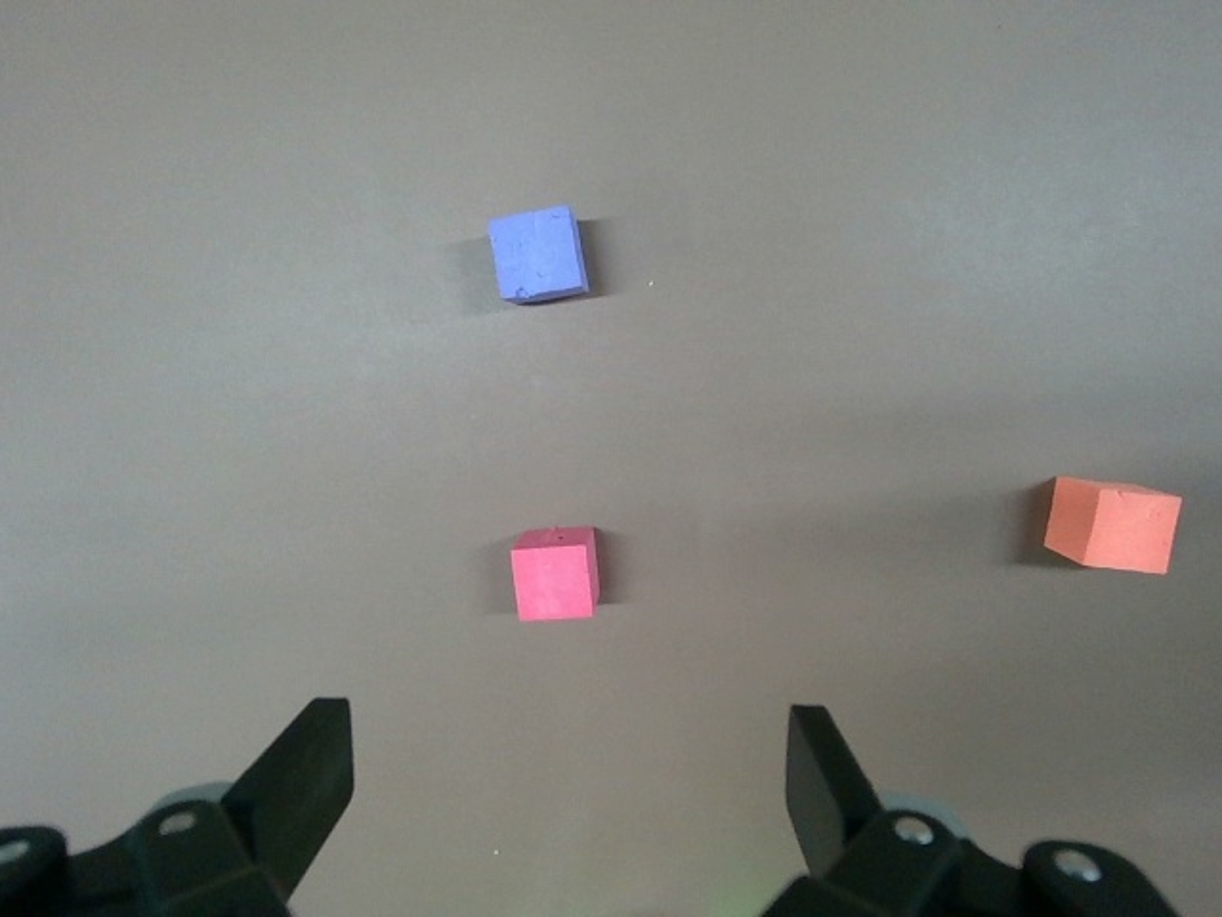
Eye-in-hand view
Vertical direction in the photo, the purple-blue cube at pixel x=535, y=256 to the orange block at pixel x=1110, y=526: down.
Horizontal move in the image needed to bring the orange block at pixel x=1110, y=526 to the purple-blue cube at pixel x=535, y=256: left.
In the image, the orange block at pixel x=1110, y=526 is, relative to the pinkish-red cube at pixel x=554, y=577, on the right.
